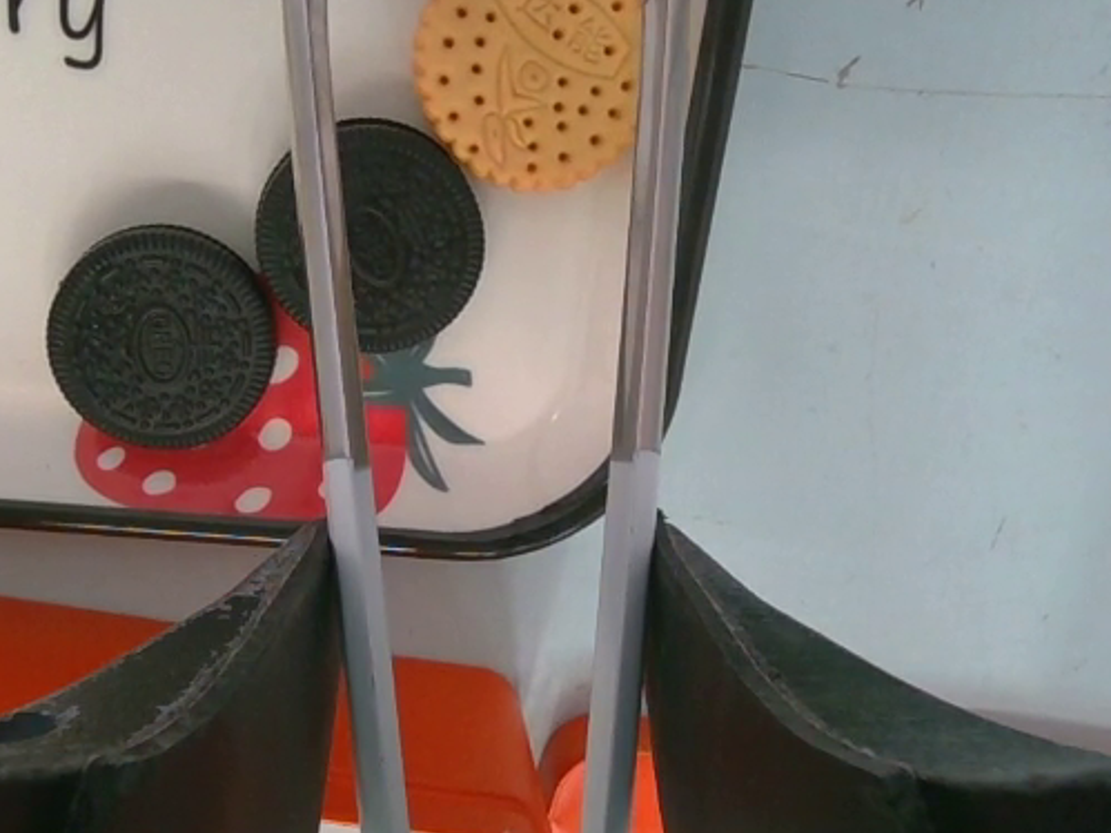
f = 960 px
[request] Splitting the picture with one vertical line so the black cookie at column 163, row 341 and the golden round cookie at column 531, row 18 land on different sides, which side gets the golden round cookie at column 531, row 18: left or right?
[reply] right
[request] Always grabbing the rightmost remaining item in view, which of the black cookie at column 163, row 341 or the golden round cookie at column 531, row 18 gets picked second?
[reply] the black cookie
